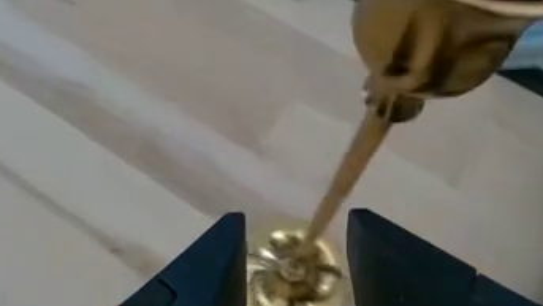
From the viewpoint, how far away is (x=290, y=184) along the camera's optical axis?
309 mm

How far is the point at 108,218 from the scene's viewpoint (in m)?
0.292

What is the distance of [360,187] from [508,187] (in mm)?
92

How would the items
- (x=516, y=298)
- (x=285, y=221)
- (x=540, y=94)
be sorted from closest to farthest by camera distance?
1. (x=516, y=298)
2. (x=285, y=221)
3. (x=540, y=94)

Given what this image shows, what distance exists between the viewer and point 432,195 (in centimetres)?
31.3

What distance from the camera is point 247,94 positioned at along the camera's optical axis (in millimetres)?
334

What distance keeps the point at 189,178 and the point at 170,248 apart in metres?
0.043

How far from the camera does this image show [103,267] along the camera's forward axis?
28.0 centimetres

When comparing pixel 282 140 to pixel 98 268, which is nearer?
pixel 98 268

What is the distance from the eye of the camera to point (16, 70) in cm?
32.8

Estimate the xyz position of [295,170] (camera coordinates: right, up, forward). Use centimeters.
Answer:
(1.4, -1.0, 31.4)

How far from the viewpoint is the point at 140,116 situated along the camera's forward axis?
0.321 m

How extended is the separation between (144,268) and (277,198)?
0.085 metres

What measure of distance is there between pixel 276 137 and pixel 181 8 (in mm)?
120

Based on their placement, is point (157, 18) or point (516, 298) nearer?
point (516, 298)

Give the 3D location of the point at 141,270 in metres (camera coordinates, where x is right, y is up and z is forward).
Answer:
(-0.072, -0.064, 0.281)

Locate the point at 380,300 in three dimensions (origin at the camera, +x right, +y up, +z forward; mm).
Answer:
(18, -25, 88)

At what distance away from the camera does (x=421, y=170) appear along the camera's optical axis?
1.051ft

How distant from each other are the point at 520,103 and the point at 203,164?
213 mm

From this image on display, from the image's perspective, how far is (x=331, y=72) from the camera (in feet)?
1.135

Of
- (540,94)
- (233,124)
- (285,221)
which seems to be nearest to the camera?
(285,221)

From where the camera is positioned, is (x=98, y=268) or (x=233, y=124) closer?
(x=98, y=268)

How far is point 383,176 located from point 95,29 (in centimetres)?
21.6
